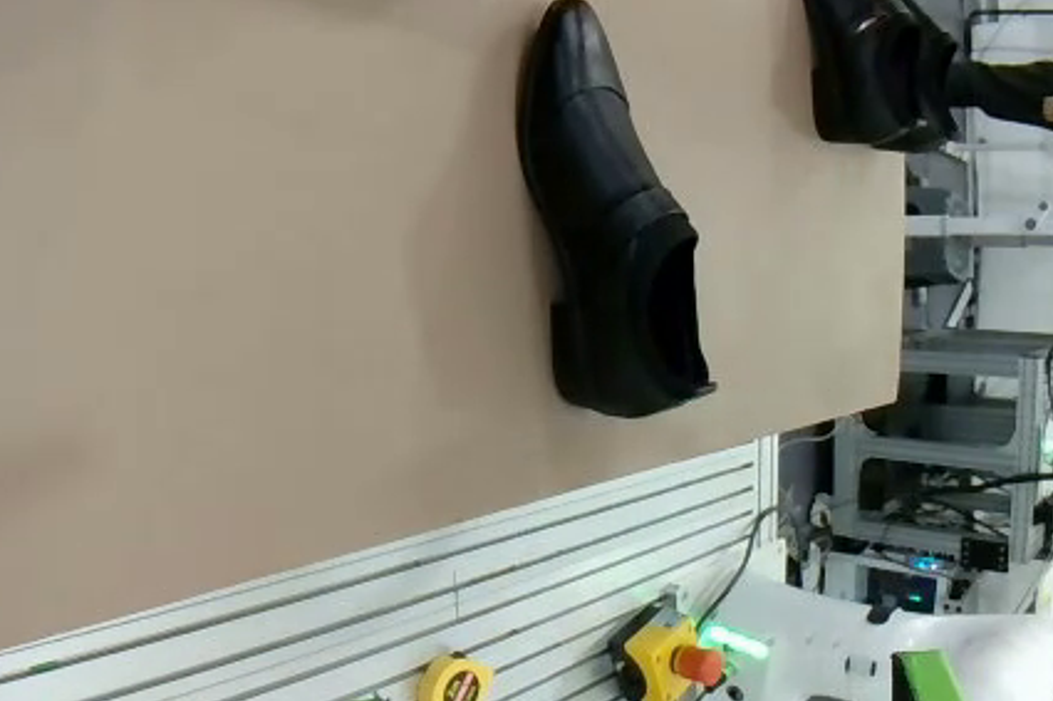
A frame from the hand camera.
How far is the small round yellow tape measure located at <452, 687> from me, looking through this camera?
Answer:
72.5 cm.
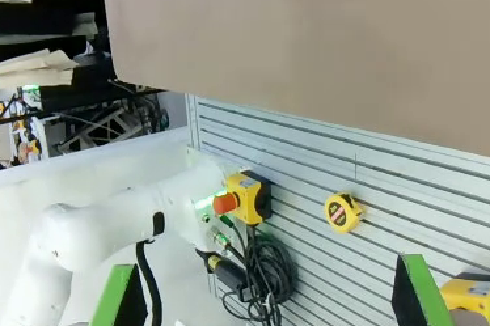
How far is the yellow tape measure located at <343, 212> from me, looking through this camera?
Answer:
71.1 cm.
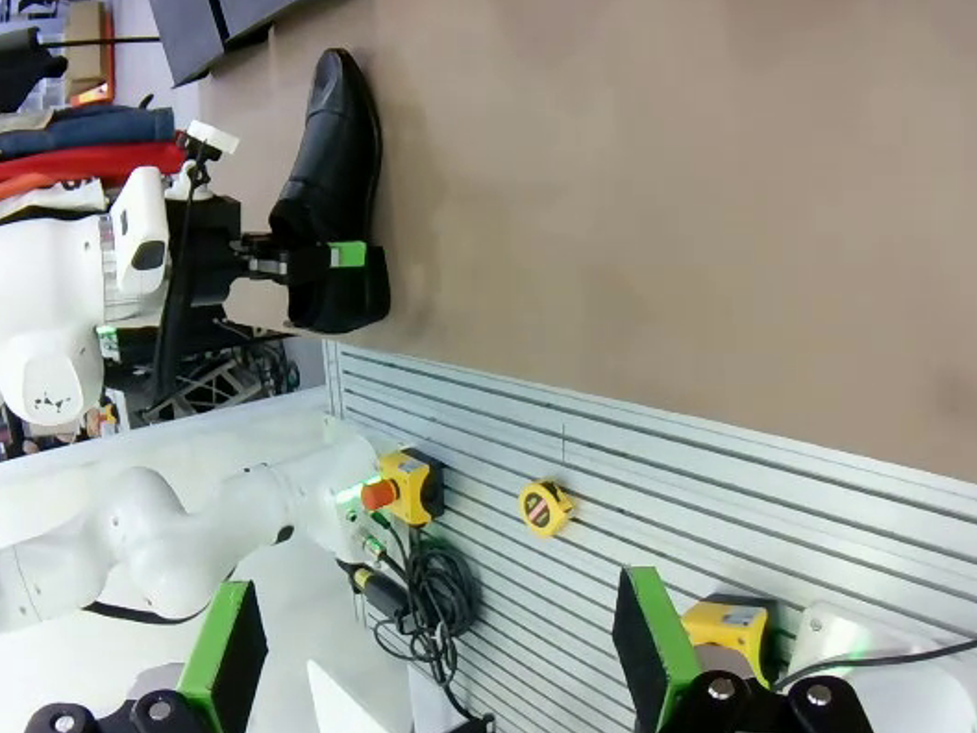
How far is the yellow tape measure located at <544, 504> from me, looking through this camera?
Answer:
71.4 cm.
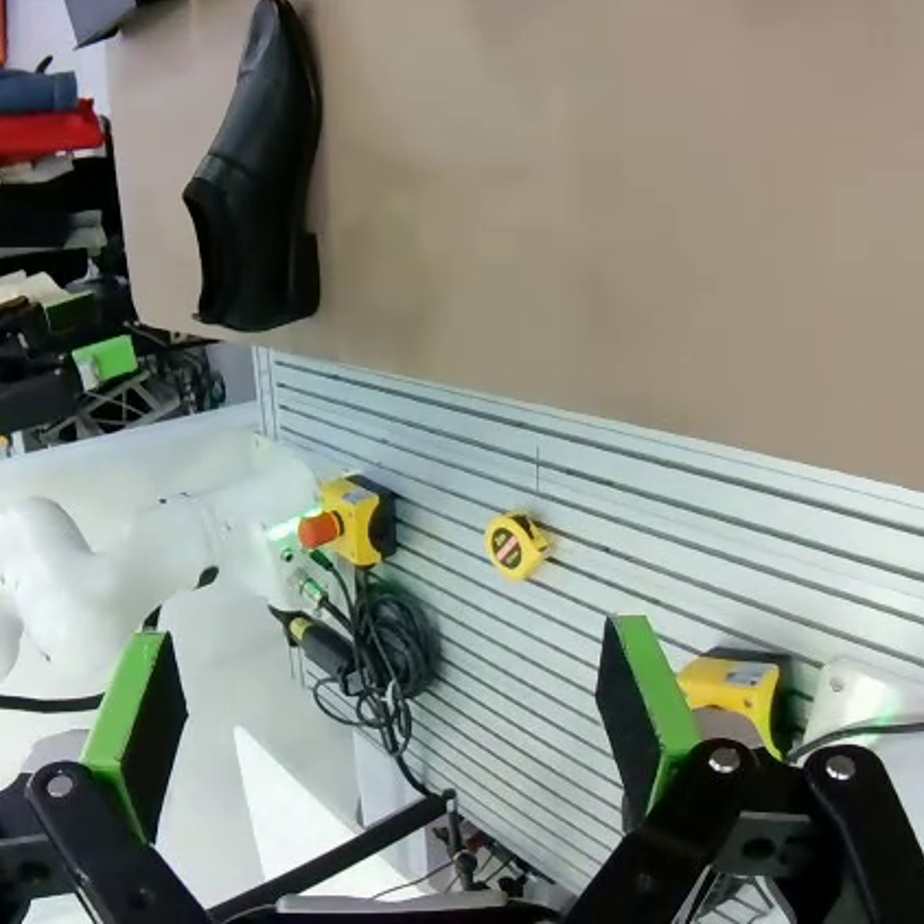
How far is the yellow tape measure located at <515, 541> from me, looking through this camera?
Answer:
71.3 cm.
